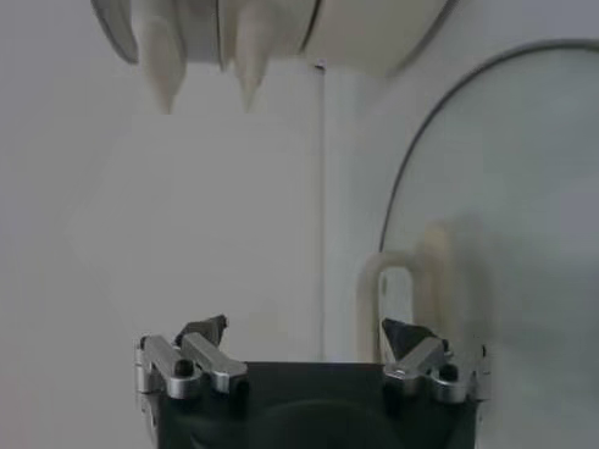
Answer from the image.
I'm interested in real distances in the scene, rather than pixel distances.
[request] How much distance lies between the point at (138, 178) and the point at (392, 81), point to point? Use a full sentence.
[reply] Measured in 3D, the distance from the point at (138, 178) to the point at (392, 81) is 13.5 in.
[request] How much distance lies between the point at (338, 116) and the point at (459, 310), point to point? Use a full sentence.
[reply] Measured in 3D, the distance from the point at (338, 116) to the point at (459, 310) is 12.2 in.
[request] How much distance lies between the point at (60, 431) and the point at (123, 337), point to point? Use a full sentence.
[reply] Measured in 3D, the distance from the point at (60, 431) to the point at (123, 337) is 5.0 in.
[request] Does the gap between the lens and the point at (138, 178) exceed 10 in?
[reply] yes
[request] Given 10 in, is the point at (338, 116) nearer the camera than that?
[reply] no
